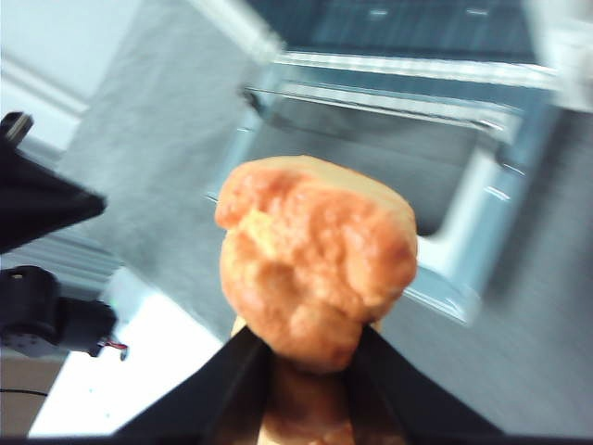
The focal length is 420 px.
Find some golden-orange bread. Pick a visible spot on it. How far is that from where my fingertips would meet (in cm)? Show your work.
Where the fingertips would meet: at (307, 321), depth: about 12.3 cm
Golden-orange bread: at (318, 257), depth: about 9.1 cm
Forward = object depth - fingertip depth = 9.1 - 12.3 = -3.2 cm
Right of the fingertips: about 0.2 cm
Down from the fingertips: about -2.2 cm
Total distance = sqrt(forward^2 + right^2 + down^2) = sqrt((-3.2)^2 + 0.2^2 + (-2.2)^2) = 3.9 cm
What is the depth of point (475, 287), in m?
0.305
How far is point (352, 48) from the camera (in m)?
0.410
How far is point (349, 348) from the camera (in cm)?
9.0
